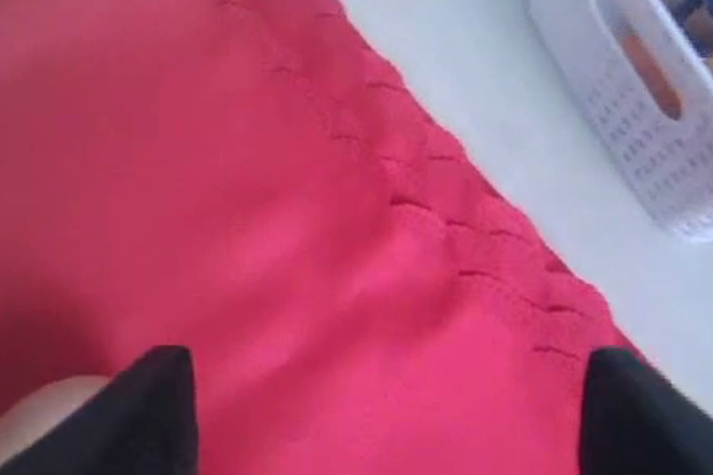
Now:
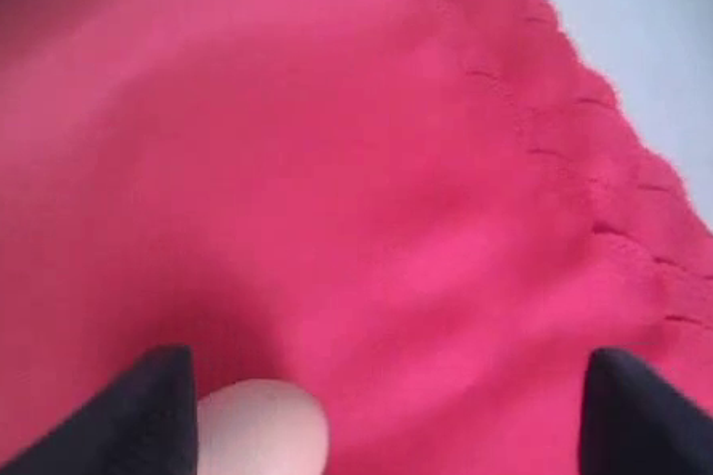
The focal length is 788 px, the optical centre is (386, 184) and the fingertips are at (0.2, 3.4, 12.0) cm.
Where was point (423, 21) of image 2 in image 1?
[226, 27]
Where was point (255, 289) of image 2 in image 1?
[86, 292]
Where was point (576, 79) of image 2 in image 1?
[365, 66]
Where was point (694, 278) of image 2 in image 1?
[481, 235]
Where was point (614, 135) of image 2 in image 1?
[404, 114]
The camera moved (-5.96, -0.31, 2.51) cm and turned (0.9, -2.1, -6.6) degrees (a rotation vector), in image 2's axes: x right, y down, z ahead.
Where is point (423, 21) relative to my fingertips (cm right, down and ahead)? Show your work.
Match in image 1: (226, 27)
Lens distortion: small
With the camera's turn undone = (226, 27) rotated by (-0.9, 2.1, 6.6) degrees = (274, 25)
Parallax in x = 274 - 423 = -149 px
Pixels from centre = 274 - 386 = -112 px
Depth = (focal length × move right - pixels from centre × move ahead) / parallax = (788 × (-5.96) - (-112) × 2.51) / (-149) = (-4696.48 - (-281.12)) / (-149) = -4415.36 / (-149) = 29.6 cm
Right of the camera = (x - centre x) × depth / focal length = (423 - 386) × 29.6 / 788 = 1.4 cm
Down from the camera = (y - centre y) × depth / focal length = (21 - 184) × 29.6 / 788 = -6.1 cm
Offset = (right, down, depth) - fingertips = (1.4, -6.1, 29.6) - (0.2, 3.4, 12.0) = (1.2, -9.5, 17.6) cm
Between the fingers? no
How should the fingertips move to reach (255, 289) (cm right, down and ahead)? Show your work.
Match in image 1: (86, 292)
Lens distortion: small
With the camera's turn undone = (86, 292) rotated by (-0.9, 2.1, 6.6) degrees = (107, 270)
Parallax in x = 107 - 255 = -148 px
Pixels from centre = 107 - 386 = -279 px
Depth = (focal length × move right - pixels from centre × move ahead) / parallax = (788 × (-5.96) - (-279) × 2.51) / (-148) = (-4696.48 - (-700.29)) / (-148) = -3996.19 / (-148) = 27.0 cm
Right of the camera = (x - centre x) × depth / focal length = (255 - 386) × 27.0 / 788 = -4.5 cm
Down from the camera = (y - centre y) × depth / focal length = (289 - 184) × 27.0 / 788 = 3.6 cm
Offset = (right, down, depth) - fingertips = (-4.5, 3.6, 27.0) - (0.2, 3.4, 12.0) = (-4.7, 0.2, 15.0) cm
Between the fingers? no
